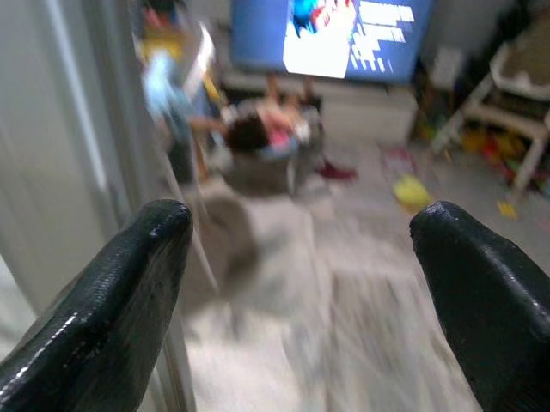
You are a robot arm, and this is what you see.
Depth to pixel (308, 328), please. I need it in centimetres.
Approximately 99.9 centimetres.
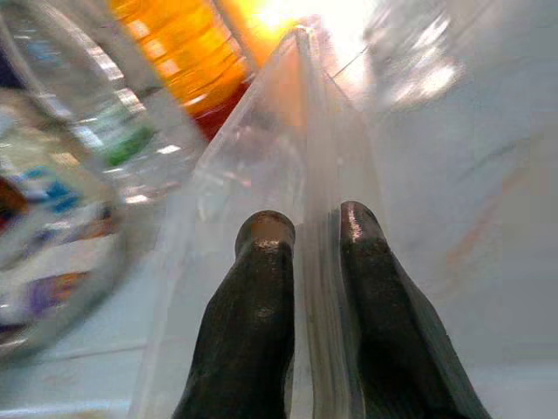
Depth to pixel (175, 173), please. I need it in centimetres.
Approximately 32.5 centimetres.
